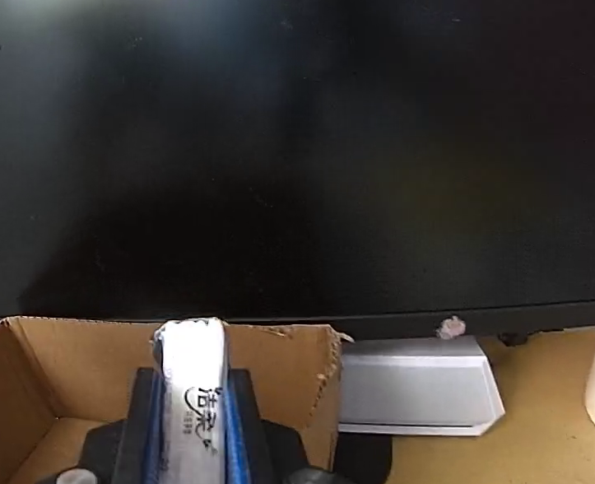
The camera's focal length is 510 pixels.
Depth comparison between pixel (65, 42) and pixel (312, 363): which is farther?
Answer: pixel (312, 363)
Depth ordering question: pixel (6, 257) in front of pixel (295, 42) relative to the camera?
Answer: no
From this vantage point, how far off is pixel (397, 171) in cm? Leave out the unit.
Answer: 24.4
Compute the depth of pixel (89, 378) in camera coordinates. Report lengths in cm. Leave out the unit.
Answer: 32.8
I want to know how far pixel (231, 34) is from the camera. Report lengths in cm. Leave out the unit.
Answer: 21.6
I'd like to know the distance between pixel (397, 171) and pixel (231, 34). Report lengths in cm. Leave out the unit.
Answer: 10.2
